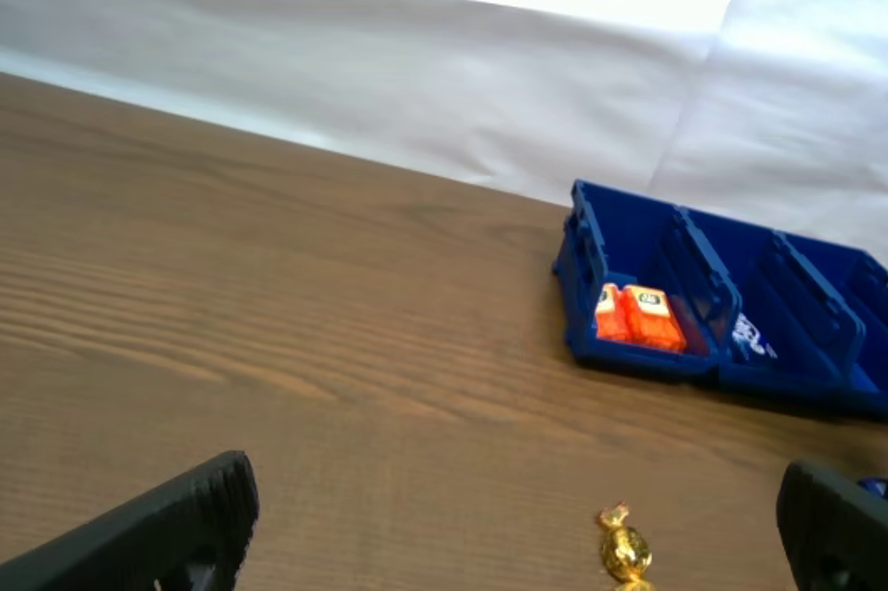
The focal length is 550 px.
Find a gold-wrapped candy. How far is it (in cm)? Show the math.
Location: (624, 549)
Edge pixels: (603, 549), (648, 545)
Apparent size = sqrt((648 - 603)**2 + (549 - 545)**2) = 45 px
True size ~ 2.4 cm
Depth = focal length * true size / apparent size = 550 * 2.4 / 45 = 29.3 cm
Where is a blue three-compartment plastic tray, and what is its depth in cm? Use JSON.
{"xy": [795, 312], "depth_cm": 44.1}
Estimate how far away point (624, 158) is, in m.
0.589
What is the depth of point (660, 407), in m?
0.379
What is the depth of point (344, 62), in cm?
55.2
